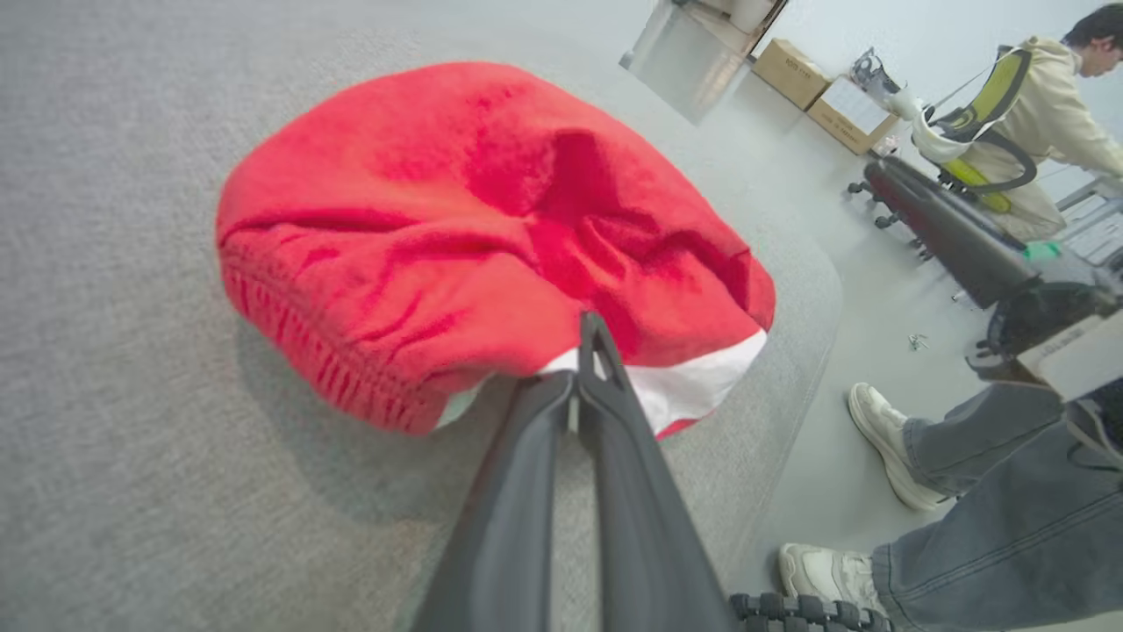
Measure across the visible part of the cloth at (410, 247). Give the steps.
Physical size ≈ 17.9 cm
Endpoints: (217, 245), (750, 251)
Size in pixels = √((750 − 217)² + (251 − 245)²) = 533 px
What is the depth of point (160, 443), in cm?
10.8
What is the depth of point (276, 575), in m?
0.106
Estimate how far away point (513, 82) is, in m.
0.147
